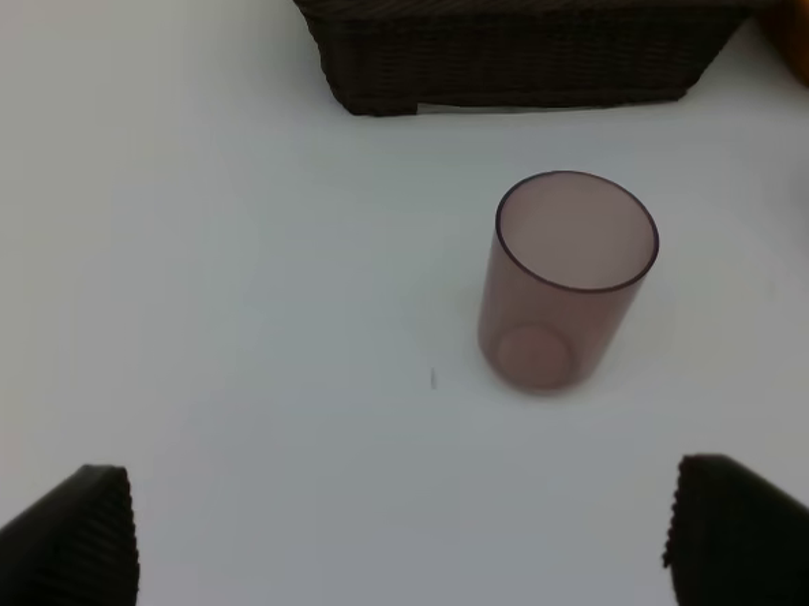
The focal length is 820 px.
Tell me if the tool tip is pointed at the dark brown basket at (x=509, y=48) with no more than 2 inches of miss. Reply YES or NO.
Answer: NO
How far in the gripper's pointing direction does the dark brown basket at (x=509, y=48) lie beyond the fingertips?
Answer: 401 millimetres
